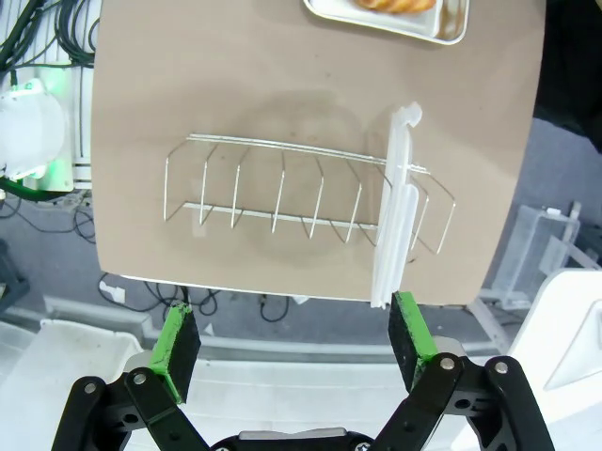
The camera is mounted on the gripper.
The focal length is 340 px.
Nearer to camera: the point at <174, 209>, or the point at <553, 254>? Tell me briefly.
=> The closer one is the point at <174, 209>.
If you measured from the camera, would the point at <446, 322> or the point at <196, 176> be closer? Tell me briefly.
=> Looks like the point at <196, 176>.
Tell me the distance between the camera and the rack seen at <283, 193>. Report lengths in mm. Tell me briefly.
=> Close to 422 millimetres.
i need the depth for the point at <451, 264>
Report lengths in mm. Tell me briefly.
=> I'd say 486 millimetres.
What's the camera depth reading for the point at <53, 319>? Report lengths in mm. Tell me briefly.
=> Somewhere near 1446 millimetres.
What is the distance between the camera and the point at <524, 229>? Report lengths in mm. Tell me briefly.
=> It's roughly 1428 millimetres from the lens.
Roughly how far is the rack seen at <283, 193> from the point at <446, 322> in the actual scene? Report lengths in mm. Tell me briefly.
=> Best guess: 1609 millimetres.
